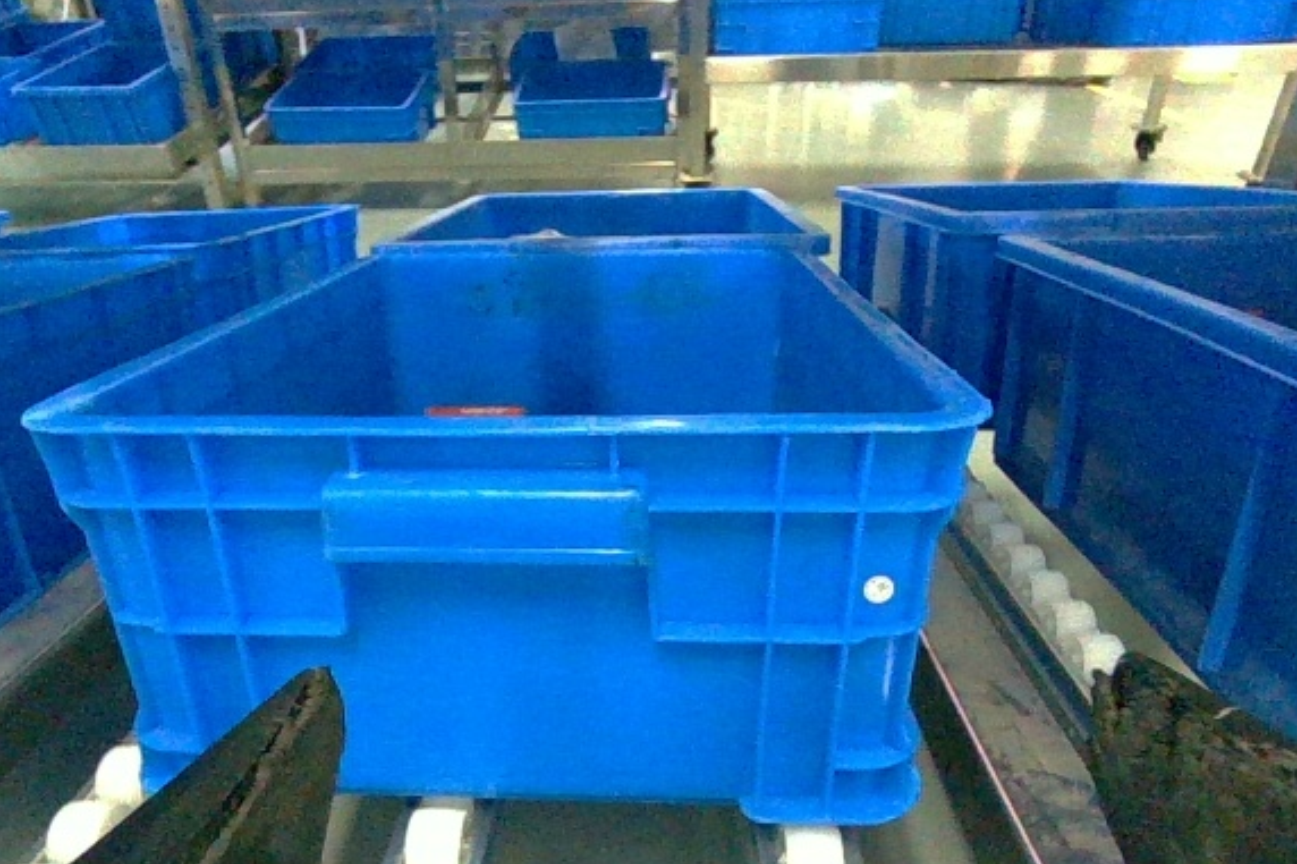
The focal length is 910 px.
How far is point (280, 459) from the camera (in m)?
0.292
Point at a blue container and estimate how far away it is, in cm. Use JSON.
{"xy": [617, 577], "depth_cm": 30.1}
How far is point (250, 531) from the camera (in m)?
0.305
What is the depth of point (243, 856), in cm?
7.8
